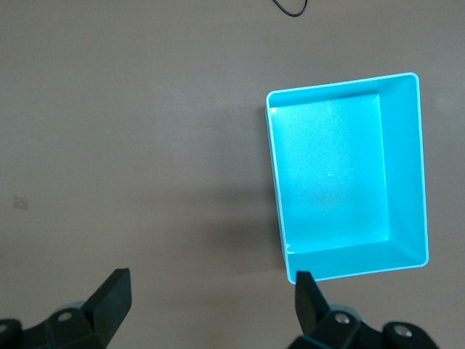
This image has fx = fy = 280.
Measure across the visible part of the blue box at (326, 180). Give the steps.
Actual span ~ 24.6 cm
Endpoints: (274, 187), (423, 169)
Apparent span = sqrt((423 - 274)**2 + (187 - 169)**2) = 150 px
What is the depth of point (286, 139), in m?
0.543
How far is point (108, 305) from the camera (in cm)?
12.3
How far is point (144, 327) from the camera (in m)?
0.586
